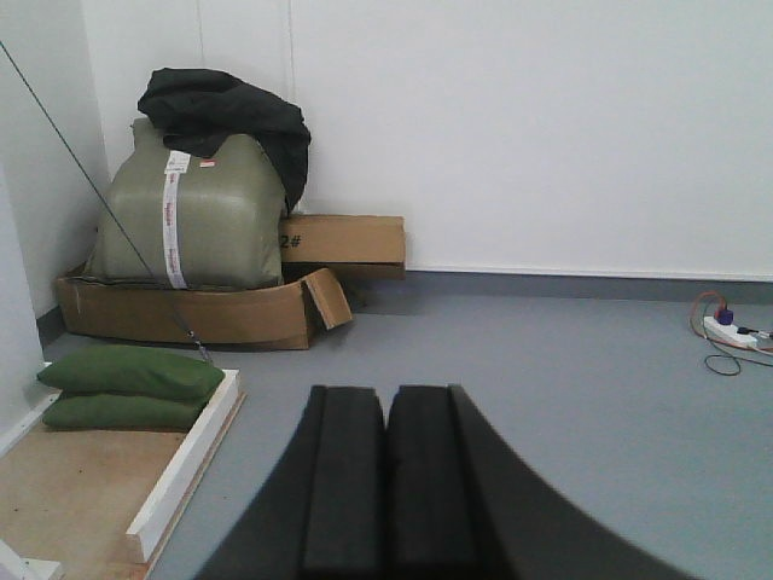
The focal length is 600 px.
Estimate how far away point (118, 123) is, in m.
2.363
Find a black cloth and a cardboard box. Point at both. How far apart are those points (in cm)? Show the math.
Black cloth: pixel (199, 105), depth ≈ 200.5 cm
Cardboard box: pixel (280, 317), depth ≈ 196.0 cm
Difference in the image plane ≈ 75.6 cm
Depth difference = 200.5 - 196.0 = 4.5 cm
Straight-line distance = sqrt(difference in the image plane^2 + depth difference^2) = sqrt(75.6^2 + 4.5^2) = 75.7 cm
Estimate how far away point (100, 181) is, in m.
2.358
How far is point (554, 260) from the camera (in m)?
2.414
